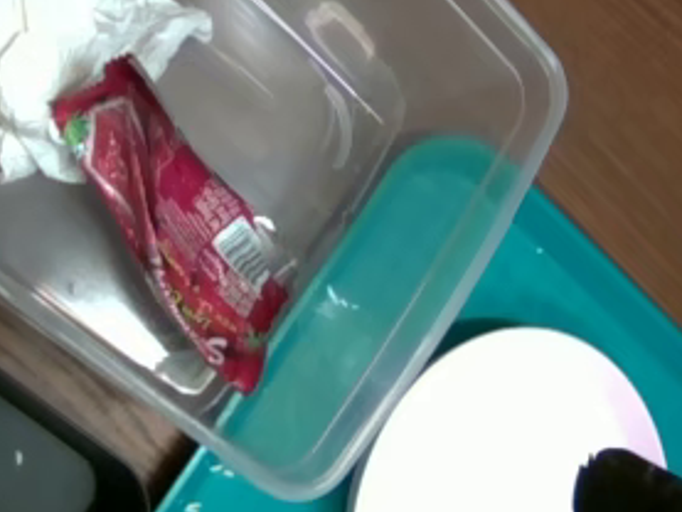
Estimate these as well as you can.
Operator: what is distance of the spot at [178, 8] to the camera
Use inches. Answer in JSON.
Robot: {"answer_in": 12.1}
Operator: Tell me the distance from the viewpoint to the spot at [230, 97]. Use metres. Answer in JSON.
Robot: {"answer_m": 0.346}
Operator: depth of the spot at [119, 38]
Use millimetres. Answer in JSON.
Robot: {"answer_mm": 286}
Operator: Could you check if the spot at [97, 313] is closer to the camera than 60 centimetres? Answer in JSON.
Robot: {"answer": true}
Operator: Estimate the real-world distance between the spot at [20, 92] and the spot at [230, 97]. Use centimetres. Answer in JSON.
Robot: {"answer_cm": 10.9}
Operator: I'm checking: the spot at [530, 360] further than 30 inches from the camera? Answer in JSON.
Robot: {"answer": false}
